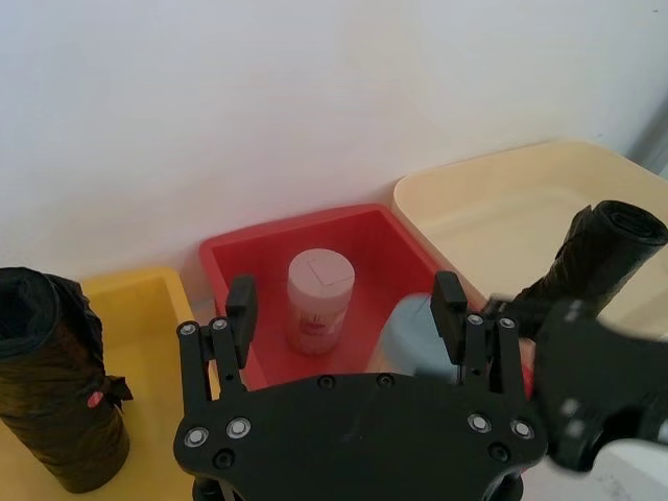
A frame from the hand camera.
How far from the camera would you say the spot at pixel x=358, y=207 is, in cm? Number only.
39.3
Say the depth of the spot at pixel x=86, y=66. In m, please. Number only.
0.222
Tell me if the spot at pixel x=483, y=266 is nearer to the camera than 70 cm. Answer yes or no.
Yes
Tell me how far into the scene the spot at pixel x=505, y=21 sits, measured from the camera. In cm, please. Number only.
36.8
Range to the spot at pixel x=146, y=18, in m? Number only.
0.223
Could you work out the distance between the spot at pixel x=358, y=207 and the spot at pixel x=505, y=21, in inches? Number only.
8.4
